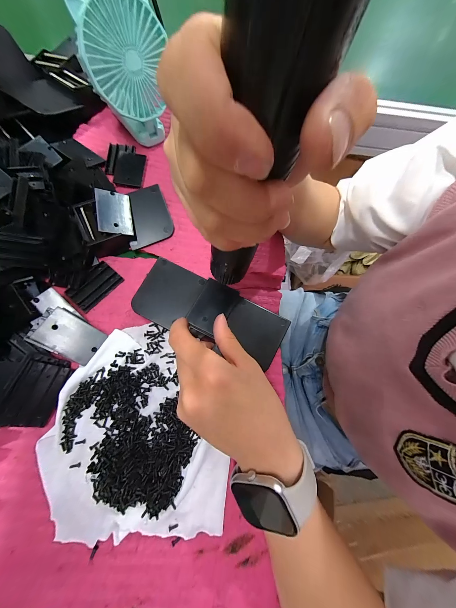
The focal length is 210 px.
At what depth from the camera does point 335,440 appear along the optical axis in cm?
39.0

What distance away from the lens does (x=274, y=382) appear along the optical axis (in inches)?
9.19

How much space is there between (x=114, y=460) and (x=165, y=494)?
5.3 cm

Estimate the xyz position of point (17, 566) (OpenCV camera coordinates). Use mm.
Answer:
(-165, 207, 168)

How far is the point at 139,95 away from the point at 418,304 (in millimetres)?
384

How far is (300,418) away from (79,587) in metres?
0.370

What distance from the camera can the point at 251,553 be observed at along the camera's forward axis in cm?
19.0

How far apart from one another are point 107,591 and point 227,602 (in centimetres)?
9.7

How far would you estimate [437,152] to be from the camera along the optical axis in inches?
7.34

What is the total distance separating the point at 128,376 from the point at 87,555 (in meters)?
0.140

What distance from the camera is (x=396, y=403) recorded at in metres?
0.199

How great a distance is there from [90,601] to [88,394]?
15.4 centimetres

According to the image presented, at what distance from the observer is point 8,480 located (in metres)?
0.186

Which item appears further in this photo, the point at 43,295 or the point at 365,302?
the point at 365,302

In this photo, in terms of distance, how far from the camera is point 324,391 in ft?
1.174

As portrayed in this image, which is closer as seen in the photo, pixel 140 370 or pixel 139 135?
pixel 140 370

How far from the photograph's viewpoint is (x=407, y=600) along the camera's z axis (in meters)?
0.180

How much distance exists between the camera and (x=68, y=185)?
0.256 m

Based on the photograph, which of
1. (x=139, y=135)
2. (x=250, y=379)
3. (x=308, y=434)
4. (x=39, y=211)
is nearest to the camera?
(x=250, y=379)

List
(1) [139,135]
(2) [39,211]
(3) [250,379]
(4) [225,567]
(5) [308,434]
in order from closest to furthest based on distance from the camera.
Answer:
(3) [250,379] → (4) [225,567] → (2) [39,211] → (1) [139,135] → (5) [308,434]

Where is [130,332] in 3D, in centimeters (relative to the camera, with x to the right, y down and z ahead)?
(-10.6, 3.1, 23.2)

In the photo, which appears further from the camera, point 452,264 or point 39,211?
point 39,211

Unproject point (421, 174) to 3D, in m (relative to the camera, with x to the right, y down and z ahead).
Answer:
(0.181, -0.121, 0.199)
